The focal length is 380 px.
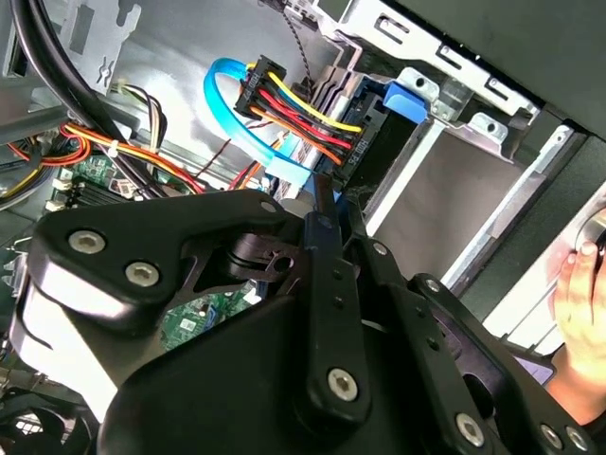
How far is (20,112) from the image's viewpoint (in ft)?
0.703

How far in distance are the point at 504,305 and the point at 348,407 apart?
1.282 ft

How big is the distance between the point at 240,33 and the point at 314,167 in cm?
16.3

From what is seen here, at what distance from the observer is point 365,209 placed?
0.559 ft

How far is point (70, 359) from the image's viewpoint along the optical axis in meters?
0.069

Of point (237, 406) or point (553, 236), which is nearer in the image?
point (237, 406)

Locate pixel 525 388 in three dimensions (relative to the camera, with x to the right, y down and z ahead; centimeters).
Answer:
(5.3, 3.8, 8.7)

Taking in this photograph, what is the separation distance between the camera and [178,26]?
269 millimetres

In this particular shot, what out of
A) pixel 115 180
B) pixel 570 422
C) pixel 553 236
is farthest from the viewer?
pixel 115 180

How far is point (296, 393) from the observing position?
0.064 meters

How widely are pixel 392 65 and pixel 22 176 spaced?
0.957 ft

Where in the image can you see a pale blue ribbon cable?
[224,105]

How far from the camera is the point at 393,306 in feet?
0.306

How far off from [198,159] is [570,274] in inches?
14.35

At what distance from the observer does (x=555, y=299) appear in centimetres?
37.6

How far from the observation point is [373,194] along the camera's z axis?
16.7 centimetres

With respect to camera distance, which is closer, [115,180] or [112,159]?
[112,159]

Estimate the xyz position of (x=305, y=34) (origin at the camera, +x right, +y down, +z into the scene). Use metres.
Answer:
(0.003, -0.141, 0.275)
